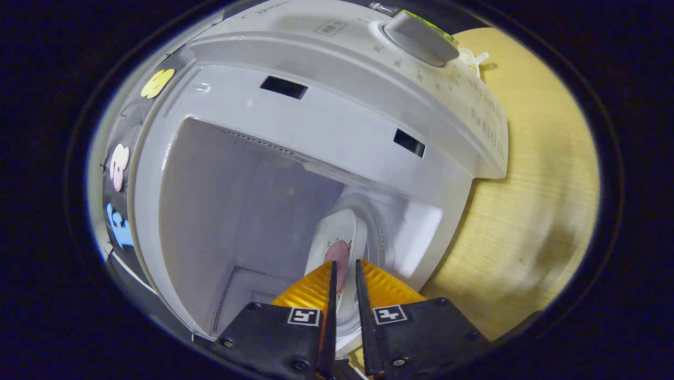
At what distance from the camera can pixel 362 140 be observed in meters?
0.081

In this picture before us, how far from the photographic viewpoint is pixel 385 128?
0.082m

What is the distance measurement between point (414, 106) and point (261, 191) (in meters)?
0.391

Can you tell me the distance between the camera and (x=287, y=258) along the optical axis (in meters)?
0.393

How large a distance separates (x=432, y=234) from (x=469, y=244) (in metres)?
0.051

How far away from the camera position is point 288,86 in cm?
6.6

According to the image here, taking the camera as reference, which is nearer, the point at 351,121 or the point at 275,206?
the point at 351,121

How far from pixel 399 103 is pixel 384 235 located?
0.130 m

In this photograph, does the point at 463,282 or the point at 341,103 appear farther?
the point at 463,282

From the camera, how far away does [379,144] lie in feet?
0.273

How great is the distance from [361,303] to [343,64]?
0.124 meters

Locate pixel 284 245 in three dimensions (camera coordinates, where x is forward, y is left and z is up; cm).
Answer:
(39.6, 13.2, -15.7)

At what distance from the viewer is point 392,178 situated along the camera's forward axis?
9.0cm

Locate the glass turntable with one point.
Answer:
(376, 233)

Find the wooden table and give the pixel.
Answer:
[535, 173]

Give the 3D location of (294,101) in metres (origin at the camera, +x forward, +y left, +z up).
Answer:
(0.069, 0.020, 0.047)

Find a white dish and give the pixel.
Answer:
[342,233]

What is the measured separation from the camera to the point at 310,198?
0.426 m

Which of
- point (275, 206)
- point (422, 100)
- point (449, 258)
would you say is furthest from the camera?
point (275, 206)

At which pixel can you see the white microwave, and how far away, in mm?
(336, 114), 75 mm

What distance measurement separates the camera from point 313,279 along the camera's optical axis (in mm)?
98
